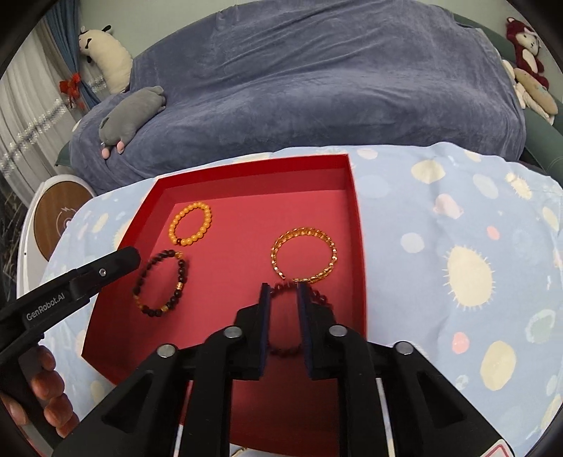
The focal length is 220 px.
| the spot at [270, 111] vs the spot at [374, 187] nearer | the spot at [374, 187] |
| distant one of the spot at [341, 369], the spot at [166, 149] | the spot at [166, 149] |
| distance camera to the spot at [221, 292] | 192 millimetres |
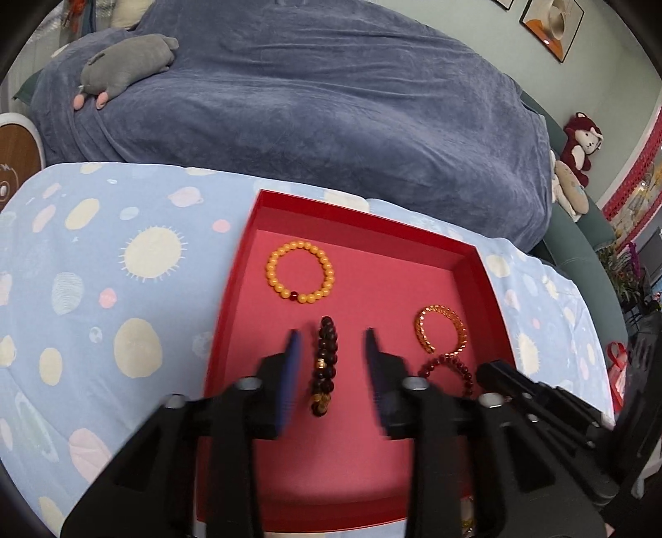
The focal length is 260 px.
| the spot at [512, 327] vs the spot at [480, 195] nearer | the spot at [512, 327] |
| distant one of the spot at [406, 152], the spot at [379, 253] | the spot at [406, 152] |
| distance camera to the spot at [202, 388] | 147 millimetres |
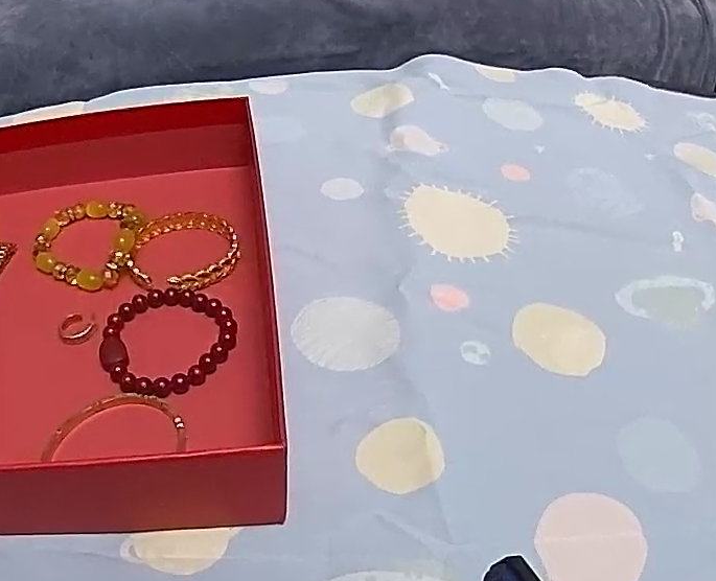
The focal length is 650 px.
| the shallow red tray at [8, 504] vs the spot at [287, 4] nearer | the shallow red tray at [8, 504] |
| distant one of the spot at [525, 262], the spot at [235, 491] | the spot at [525, 262] |
| distance camera to the spot at [321, 86] | 488 millimetres |
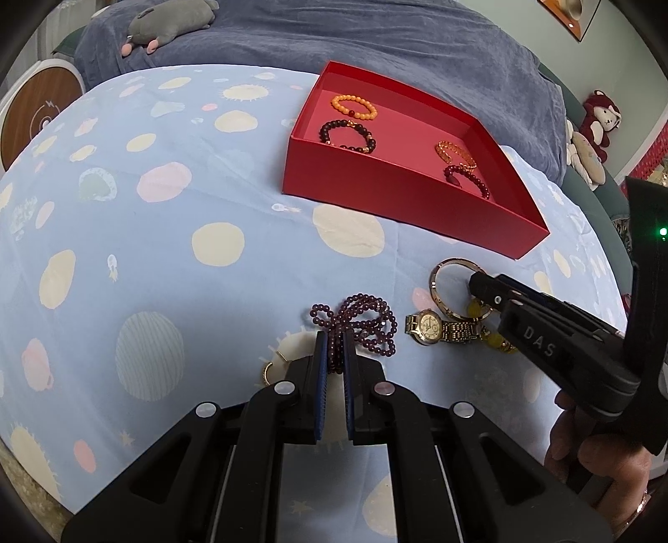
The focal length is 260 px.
| the gold metal-link watch at [430, 328] vs the spot at [504, 186] nearer | the gold metal-link watch at [430, 328] |
| distant one of the spot at [333, 211], the spot at [314, 315] | the spot at [333, 211] |
| distance camera to the spot at [355, 83] | 288 millimetres |
